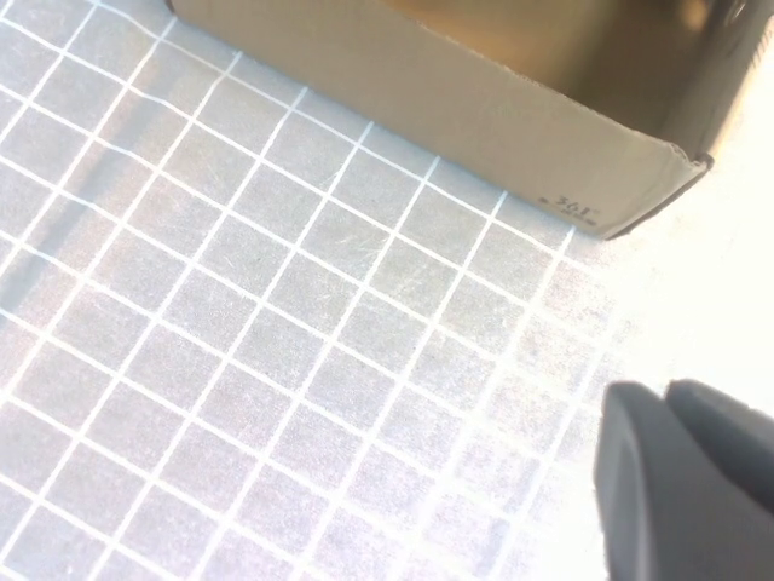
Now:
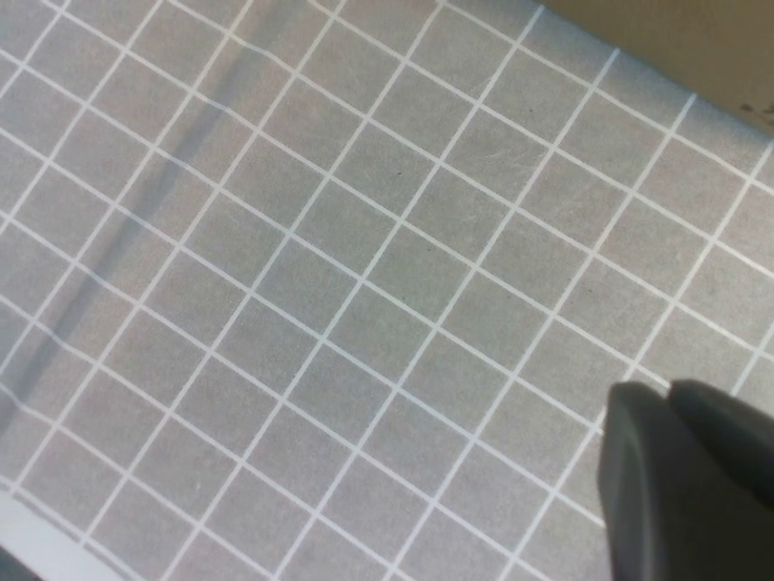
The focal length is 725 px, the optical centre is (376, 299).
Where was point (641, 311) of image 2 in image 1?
[476, 372]
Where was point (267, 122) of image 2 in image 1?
[131, 216]
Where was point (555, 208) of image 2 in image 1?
[399, 285]
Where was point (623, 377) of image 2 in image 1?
[466, 432]
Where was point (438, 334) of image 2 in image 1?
[300, 404]
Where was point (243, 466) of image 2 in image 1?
[114, 547]
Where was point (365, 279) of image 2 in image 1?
[230, 357]
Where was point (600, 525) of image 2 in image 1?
[451, 571]
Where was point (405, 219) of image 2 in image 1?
[266, 300]
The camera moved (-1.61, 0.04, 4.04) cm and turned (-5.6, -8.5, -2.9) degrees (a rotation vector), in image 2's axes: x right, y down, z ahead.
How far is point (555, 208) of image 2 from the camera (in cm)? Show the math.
Match in image 1: (399, 285)
Lens distortion: small
Without the rotation = (399, 285) rotated by (5.6, 8.5, 2.9) degrees = (511, 217)
Shift in x = 511 - 555 = -44 px
Pixels from centre = 511 - 376 = 135 px
Depth = (focal length * move right - pixels from centre * move ahead) / shift = (725 * (-1.61) - 135 * 4.04) / (-44) = (-1167.25 - 545.4) / (-44) = -1712.65 / (-44) = 38.9 cm
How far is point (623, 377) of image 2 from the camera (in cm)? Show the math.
Match in image 1: (466, 432)
Lens distortion: small
Without the rotation = (466, 432) rotated by (5.6, 8.5, 2.9) degrees = (571, 370)
Shift in x = 571 - 623 = -52 px
Pixels from centre = 571 - 376 = 195 px
Depth = (focal length * move right - pixels from centre * move ahead) / shift = (725 * (-1.61) - 195 * 4.04) / (-52) = (-1167.25 - 787.8) / (-52) = -1955.05 / (-52) = 37.6 cm
